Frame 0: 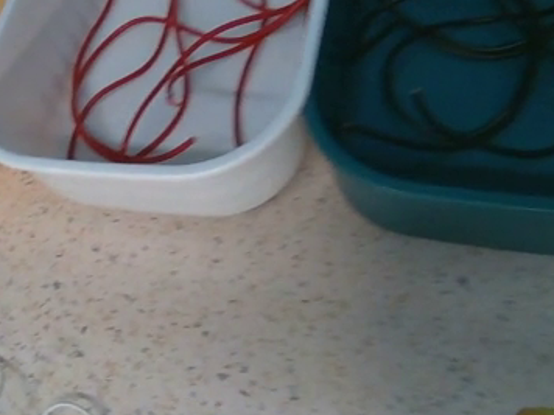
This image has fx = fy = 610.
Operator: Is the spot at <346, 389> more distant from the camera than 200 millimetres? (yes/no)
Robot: Yes
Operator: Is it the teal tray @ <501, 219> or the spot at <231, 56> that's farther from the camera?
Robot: spot at <231, 56>
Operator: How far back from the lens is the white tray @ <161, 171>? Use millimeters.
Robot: 234
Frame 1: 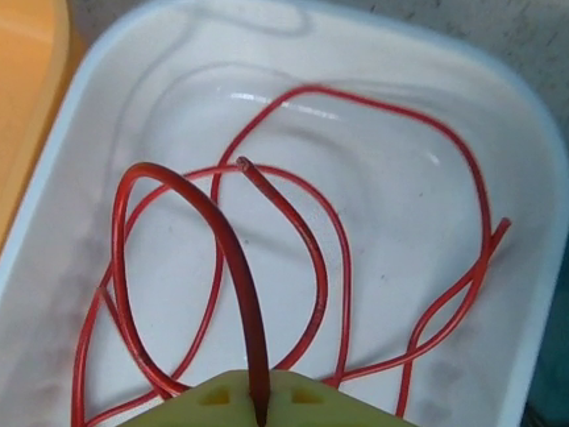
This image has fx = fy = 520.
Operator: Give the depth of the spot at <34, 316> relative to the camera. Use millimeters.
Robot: 181
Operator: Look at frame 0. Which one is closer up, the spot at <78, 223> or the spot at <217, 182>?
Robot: spot at <217, 182>
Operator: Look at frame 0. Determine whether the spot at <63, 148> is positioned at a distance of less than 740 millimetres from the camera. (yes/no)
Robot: Yes
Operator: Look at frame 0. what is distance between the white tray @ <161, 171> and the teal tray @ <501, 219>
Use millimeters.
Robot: 125
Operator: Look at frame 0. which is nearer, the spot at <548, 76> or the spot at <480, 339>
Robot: spot at <480, 339>
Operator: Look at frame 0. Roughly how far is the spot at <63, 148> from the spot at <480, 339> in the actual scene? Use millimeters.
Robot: 226
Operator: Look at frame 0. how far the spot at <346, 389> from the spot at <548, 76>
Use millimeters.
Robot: 176
